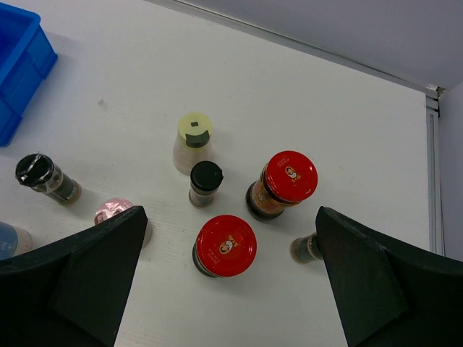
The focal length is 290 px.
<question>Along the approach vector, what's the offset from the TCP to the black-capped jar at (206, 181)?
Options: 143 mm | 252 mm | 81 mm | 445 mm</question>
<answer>143 mm</answer>
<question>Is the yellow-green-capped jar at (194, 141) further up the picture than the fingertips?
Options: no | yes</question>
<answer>yes</answer>
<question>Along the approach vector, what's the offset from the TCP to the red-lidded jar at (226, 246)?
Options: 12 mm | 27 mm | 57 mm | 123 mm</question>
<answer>57 mm</answer>
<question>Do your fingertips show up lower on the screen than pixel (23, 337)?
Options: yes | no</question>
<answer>no</answer>
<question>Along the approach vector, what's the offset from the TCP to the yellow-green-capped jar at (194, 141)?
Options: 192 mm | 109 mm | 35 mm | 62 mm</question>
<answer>192 mm</answer>
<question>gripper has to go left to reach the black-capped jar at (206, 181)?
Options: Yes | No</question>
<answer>Yes</answer>
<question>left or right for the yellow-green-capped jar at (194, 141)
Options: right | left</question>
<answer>left</answer>
